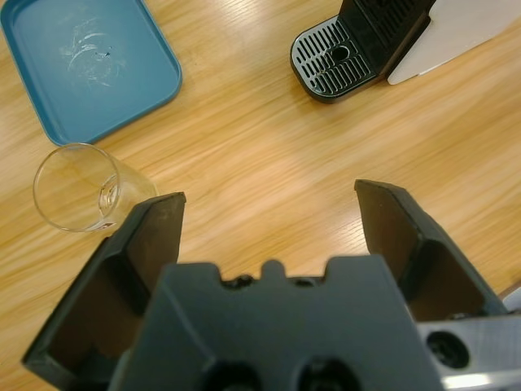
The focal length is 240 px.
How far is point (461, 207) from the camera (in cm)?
27.7
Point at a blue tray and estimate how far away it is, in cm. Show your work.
Position in the image: (89, 66)
Edge pixels: (22, 83), (155, 23)
Size in pixels = sqrt((155 - 22)**2 + (83 - 23)**2) = 146 px
Actual size ~ 17.3 cm
Distance from the camera = focal length * actual size / size in pixels = 240 * 17.3 / 146 = 28.4 cm
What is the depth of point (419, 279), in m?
0.082
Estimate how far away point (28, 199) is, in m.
0.271
